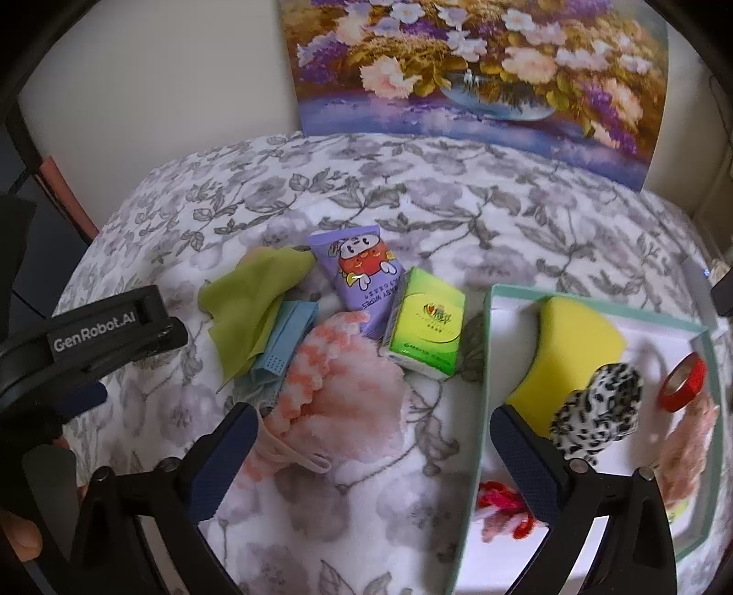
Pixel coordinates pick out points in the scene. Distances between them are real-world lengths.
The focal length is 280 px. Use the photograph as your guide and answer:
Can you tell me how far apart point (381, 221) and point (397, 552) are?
280 mm

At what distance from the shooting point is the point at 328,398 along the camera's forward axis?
0.514 ft

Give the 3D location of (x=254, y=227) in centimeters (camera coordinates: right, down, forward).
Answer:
(-12.3, -10.0, 26.7)

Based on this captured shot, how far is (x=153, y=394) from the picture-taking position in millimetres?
203

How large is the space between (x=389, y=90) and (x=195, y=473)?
1.512 ft

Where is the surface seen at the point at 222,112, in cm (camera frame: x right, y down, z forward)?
(-31.1, -43.8, 40.3)

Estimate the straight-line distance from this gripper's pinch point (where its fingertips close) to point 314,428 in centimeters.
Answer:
4.1

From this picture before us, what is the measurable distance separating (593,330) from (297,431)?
20.7 cm

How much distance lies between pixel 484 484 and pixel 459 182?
0.302m

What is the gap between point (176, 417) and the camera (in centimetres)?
19.2

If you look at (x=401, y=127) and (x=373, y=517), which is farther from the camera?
(x=401, y=127)

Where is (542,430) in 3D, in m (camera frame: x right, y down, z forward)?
(0.099, 0.063, 0.133)

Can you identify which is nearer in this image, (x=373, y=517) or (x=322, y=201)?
(x=373, y=517)

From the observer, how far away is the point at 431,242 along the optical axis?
0.246 metres

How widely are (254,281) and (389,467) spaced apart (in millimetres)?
178

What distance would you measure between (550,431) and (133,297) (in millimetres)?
196

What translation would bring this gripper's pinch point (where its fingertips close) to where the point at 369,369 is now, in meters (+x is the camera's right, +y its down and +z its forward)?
(-0.002, -0.009, 0.036)

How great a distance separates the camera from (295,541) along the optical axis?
0.468 ft

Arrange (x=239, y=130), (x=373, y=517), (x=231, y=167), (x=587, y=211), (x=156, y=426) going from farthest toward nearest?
(x=239, y=130)
(x=231, y=167)
(x=587, y=211)
(x=156, y=426)
(x=373, y=517)

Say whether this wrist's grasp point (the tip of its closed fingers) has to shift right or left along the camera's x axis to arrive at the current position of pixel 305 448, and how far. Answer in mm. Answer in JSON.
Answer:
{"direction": "left", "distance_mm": 39}

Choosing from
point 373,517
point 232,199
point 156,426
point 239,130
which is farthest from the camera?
point 239,130

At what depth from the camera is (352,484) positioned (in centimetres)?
16.1

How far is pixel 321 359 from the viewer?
17.3 centimetres

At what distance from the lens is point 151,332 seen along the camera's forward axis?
0.266 feet

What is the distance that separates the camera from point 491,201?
261 mm

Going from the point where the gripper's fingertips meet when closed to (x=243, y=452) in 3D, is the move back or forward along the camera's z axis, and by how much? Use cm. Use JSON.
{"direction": "back", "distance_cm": 4.0}
